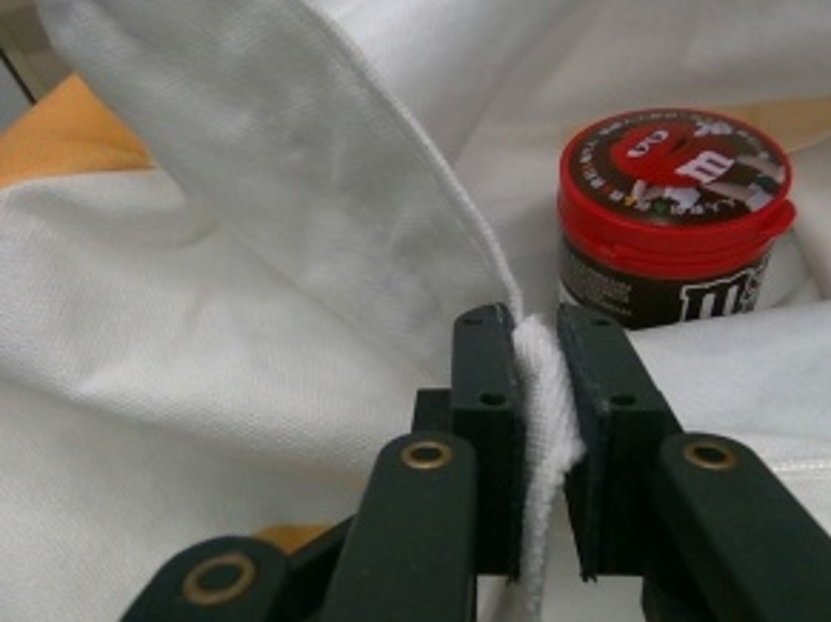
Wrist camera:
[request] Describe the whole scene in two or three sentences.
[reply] A black two-jawed gripper is pinching a fold of white fabric in the foreground. Behind it to the right sits a small round M&M's container with a red lid and a dark brown body. White fabric spreads across most of the view, with patches of orange-yellow showing at the left and in the background.
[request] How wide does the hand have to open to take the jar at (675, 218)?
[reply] 62 millimetres
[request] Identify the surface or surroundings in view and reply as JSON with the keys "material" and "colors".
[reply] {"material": "fabric", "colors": ["white", "orange-yellow"]}
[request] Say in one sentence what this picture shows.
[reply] A black gripper holds a fold of white fabric near a small M&M's container with a red lid.
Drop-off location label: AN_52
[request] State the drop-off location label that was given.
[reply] The drop-off location label is AN_52.
